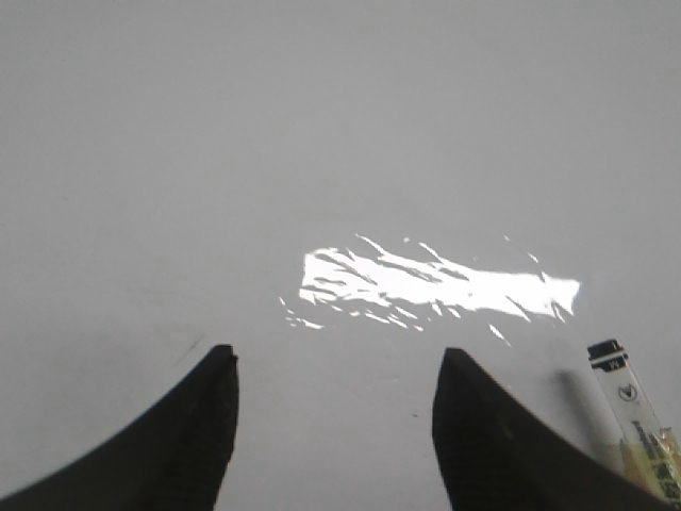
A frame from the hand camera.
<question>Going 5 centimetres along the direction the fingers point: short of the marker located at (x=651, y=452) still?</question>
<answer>Yep.</answer>
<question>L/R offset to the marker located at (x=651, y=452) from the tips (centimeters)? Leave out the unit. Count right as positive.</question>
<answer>12.8</answer>
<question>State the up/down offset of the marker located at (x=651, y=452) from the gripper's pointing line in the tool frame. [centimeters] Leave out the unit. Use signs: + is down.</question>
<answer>8.7</answer>
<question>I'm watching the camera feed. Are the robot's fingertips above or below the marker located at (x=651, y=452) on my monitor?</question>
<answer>Above.</answer>
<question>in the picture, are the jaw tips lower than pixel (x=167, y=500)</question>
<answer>Nope.</answer>
